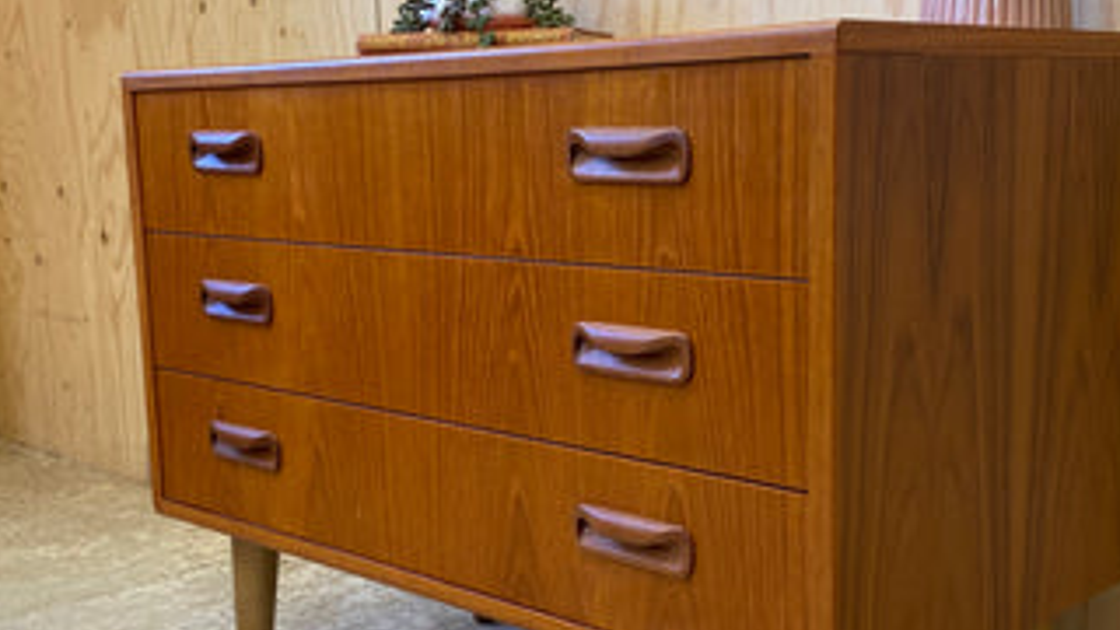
The picture puts the middle drawer at x=498, y=348 at a depth of 5.7 feet.
Straight-line distance, the teak chest of drawers at x=680, y=351 to the bottom drawer at x=502, y=519: 0.9 feet.
The bottom drawer at x=502, y=519 has a depth from the camera of 5.8 feet.
Straight-line distance, pixel x=1104, y=271 to the middle drawer at x=498, y=348: 1.6 feet.
As the crow flies, pixel x=152, y=99 to the drawer front at x=498, y=166 is 1.6 feet.
The depth of the drawer front at x=498, y=166 is 5.6 feet.
